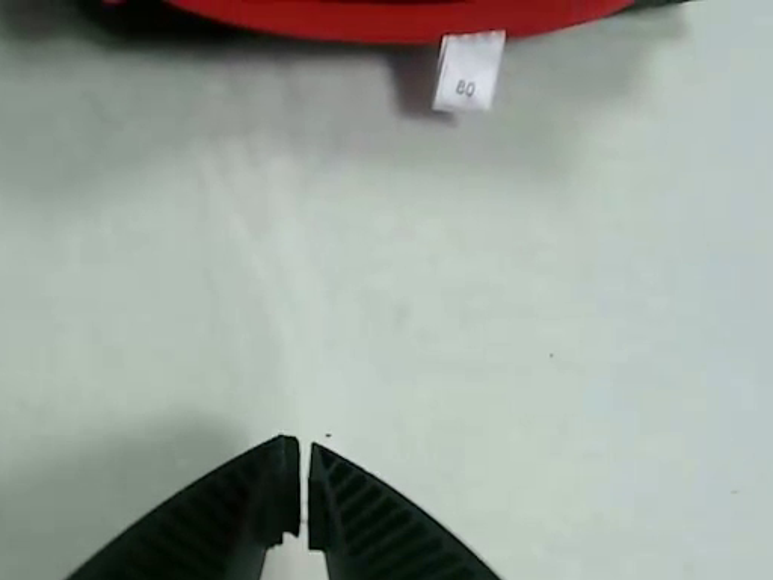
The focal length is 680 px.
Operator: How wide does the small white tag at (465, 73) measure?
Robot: 1.5 centimeters
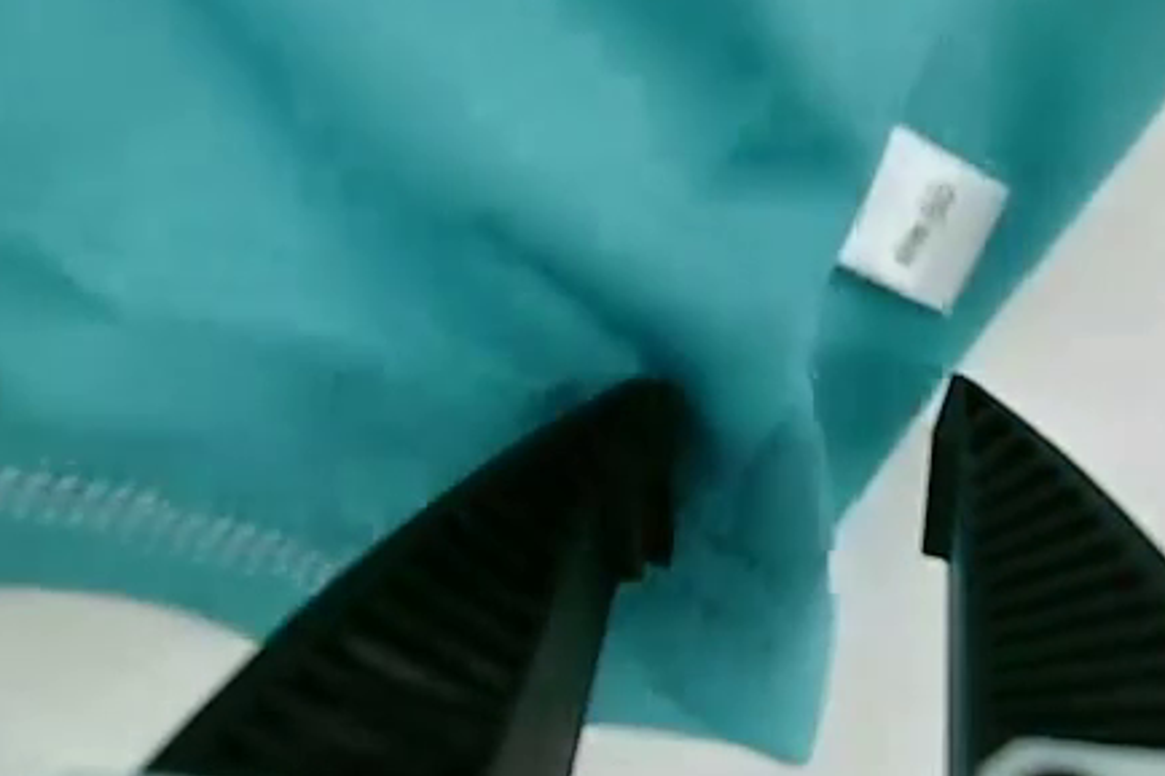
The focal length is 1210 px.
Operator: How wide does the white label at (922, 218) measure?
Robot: 1.4 centimeters
